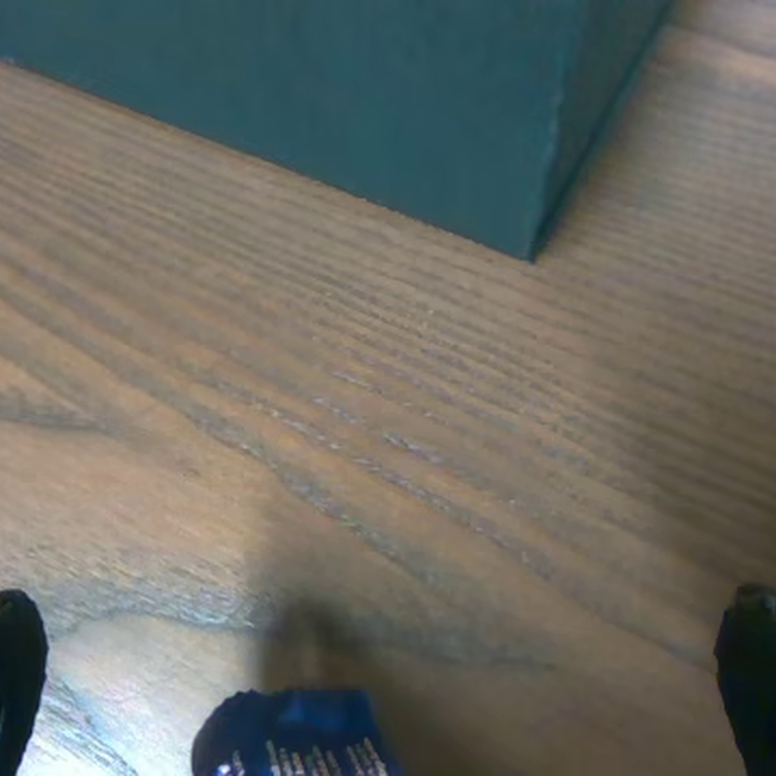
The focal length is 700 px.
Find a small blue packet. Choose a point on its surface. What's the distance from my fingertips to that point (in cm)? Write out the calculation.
Where the fingertips would meet: at (373, 641), depth ≈ 9.5 cm
Small blue packet: at (298, 731), depth ≈ 11.9 cm
Ahead = object depth − fingertip depth = 11.9 − 9.5 = 2.4 cm
Right of the fingertips ≈ -1.3 cm
Down from the fingertips ≈ 2.5 cm
Distance = √(ahead² + right² + down²) = √(2.4² + (-1.3)² + 2.5²) = 3.7 cm
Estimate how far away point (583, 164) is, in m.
0.201
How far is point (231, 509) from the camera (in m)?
0.159
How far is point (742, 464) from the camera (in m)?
0.157
